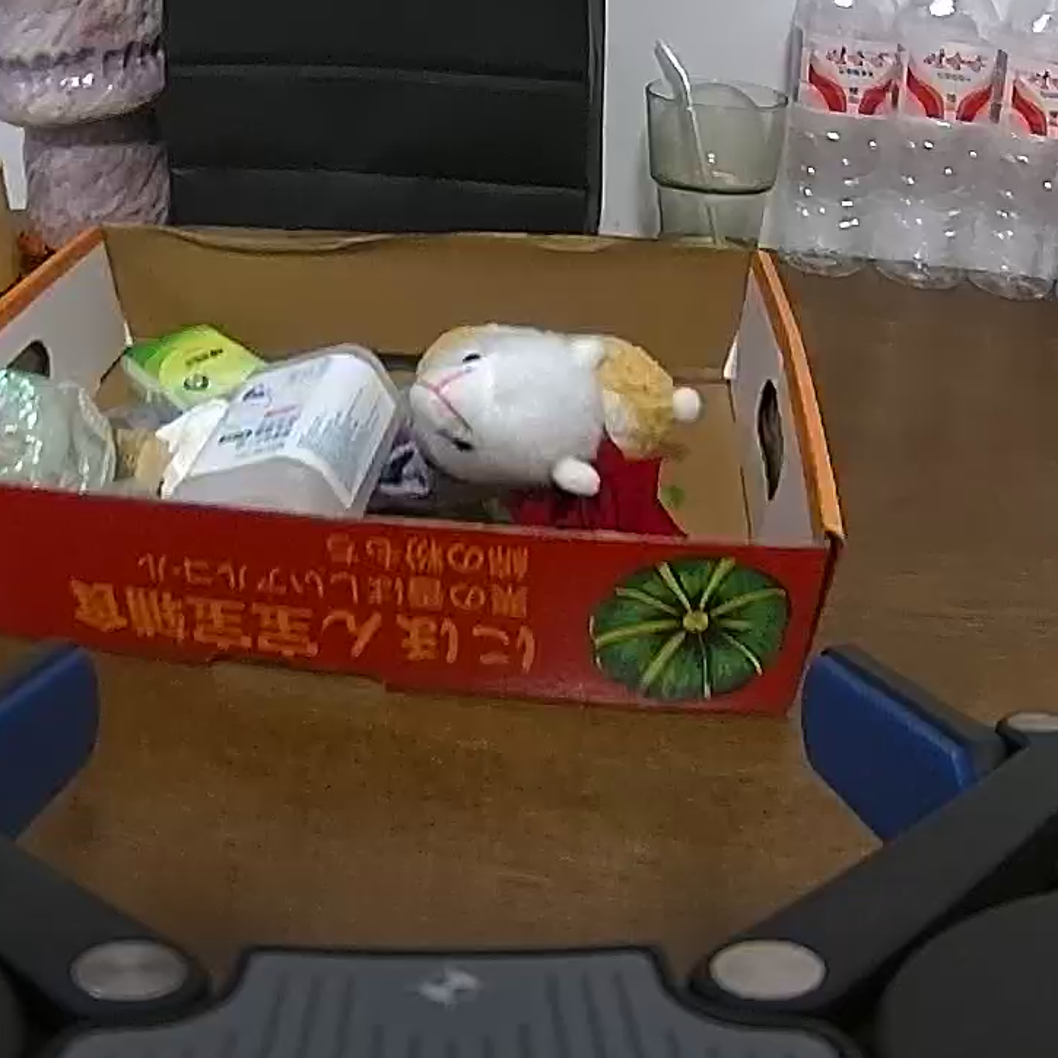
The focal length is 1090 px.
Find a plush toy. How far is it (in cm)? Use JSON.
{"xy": [511, 406], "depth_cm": 34.3}
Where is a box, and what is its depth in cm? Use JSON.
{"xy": [390, 597], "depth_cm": 32.4}
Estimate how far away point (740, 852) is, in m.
0.285
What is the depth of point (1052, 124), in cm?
56.5
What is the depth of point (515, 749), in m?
0.323
